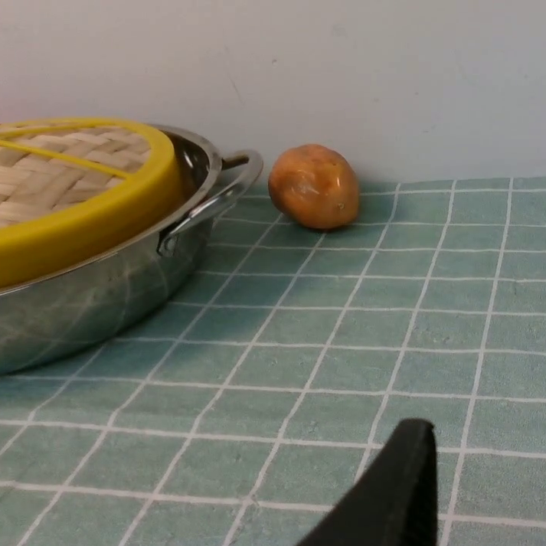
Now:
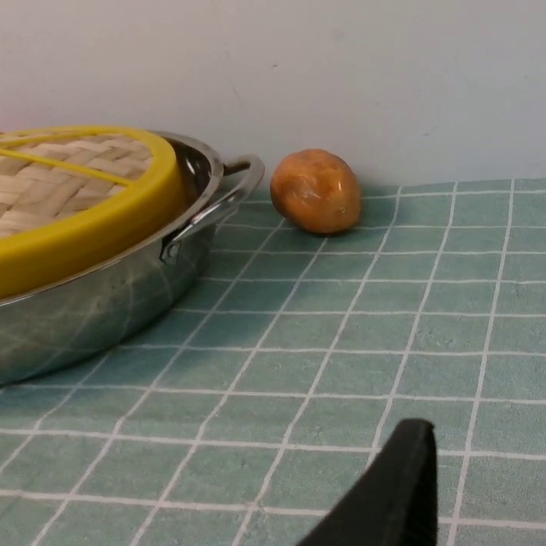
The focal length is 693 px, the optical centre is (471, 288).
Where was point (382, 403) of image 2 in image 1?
[378, 399]
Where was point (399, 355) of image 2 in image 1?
[395, 352]
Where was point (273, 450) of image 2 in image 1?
[268, 445]
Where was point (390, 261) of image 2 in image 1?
[387, 257]
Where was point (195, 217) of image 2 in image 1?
[193, 211]
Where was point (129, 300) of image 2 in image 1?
[125, 292]
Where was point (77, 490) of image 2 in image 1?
[71, 482]
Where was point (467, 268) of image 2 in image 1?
[465, 266]
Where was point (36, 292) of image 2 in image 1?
[32, 282]
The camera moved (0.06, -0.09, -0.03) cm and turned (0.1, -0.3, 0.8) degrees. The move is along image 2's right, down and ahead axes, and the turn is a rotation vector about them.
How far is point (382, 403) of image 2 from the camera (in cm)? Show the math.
Same point in image 1: (378, 399)
Lens distortion: small
Corrected for the turn = (378, 399) rotated by (-0.1, 0.3, -0.8) degrees = (383, 401)
Parallax in y = 401 - 403 = -2 px, too small to triangulate
Estimated depth: about 34.5 cm
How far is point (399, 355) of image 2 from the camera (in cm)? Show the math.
Same point in image 1: (395, 352)
Lens distortion: small
Corrected for the turn = (395, 352) rotated by (-0.1, 0.3, -0.8) degrees = (400, 354)
Parallax in x = 400 - 399 = 1 px, too small to triangulate
Estimated depth: about 38.2 cm
